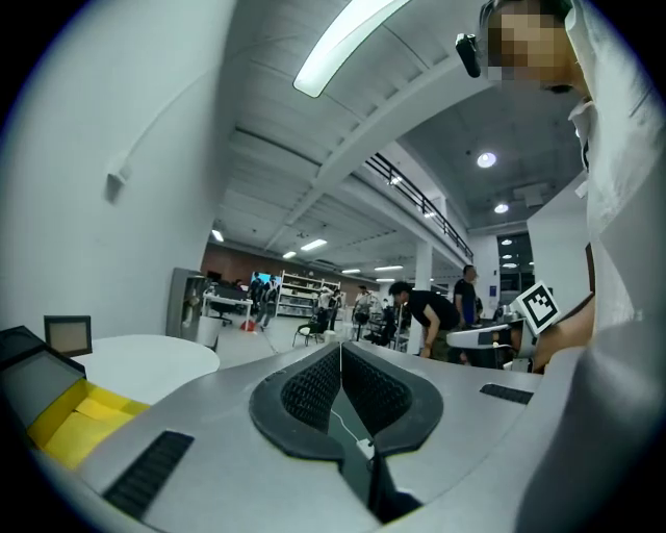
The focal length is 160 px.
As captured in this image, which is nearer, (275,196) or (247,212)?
(275,196)

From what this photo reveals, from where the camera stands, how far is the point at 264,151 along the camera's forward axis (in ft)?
4.814

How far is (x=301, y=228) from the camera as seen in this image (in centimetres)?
374.5

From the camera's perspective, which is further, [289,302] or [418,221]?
[289,302]

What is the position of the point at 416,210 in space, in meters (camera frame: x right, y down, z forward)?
(1.464, -0.989, 2.646)

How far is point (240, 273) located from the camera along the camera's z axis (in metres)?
4.629

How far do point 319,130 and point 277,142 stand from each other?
537 mm

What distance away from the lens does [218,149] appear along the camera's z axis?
1.090 m

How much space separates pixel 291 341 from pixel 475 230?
7852mm

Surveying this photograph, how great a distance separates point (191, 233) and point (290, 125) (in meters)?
1.468

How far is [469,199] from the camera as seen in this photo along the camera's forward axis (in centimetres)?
427.6

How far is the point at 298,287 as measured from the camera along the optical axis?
5121mm

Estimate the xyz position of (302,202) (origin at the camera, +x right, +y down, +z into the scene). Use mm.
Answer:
(-574, -1023, 2466)

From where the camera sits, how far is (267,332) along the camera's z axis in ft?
12.019

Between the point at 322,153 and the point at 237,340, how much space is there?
3554 millimetres

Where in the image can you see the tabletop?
(141, 359)

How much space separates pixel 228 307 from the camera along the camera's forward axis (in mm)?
3564
